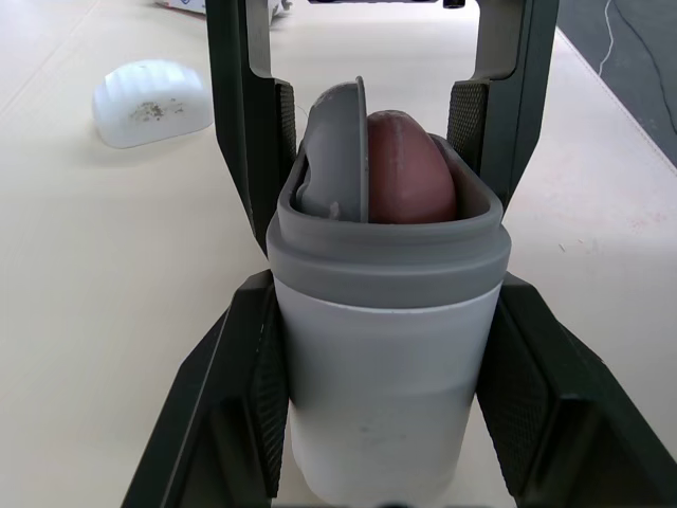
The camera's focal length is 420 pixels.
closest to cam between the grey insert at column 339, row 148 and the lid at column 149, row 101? the grey insert
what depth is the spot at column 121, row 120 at 21.6 cm
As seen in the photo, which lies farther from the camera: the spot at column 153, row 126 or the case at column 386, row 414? the spot at column 153, row 126
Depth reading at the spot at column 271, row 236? 7.1 cm
